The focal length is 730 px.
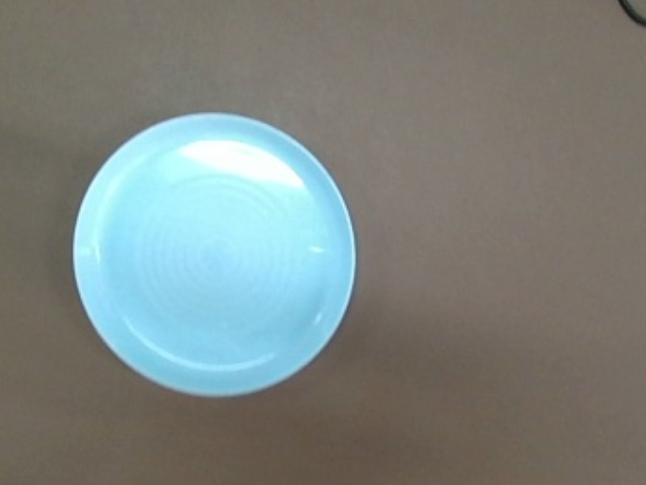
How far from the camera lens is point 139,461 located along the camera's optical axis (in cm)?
50.5

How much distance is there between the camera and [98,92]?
0.489 meters

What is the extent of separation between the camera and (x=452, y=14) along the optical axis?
49.1cm

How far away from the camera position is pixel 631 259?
504 mm

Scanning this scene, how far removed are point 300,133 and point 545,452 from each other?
285 mm

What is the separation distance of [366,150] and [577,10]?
0.546 ft

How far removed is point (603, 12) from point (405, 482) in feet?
1.144

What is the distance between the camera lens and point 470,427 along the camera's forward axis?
0.509 m

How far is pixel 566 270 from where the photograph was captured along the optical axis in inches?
19.81

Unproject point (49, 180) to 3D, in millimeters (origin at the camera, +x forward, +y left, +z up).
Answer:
(491, 183, 41)

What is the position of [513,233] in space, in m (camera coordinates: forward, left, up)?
(0.501, -0.131, 0.006)

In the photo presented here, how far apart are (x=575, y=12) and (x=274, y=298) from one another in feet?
0.905

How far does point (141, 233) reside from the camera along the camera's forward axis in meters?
0.490

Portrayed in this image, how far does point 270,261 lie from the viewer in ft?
1.622

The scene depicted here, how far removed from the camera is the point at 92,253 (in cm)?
48.5

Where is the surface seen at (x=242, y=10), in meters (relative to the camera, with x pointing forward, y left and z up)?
(0.488, 0.052, 0.150)

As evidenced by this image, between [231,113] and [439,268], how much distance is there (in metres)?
0.175

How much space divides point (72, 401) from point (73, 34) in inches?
9.74
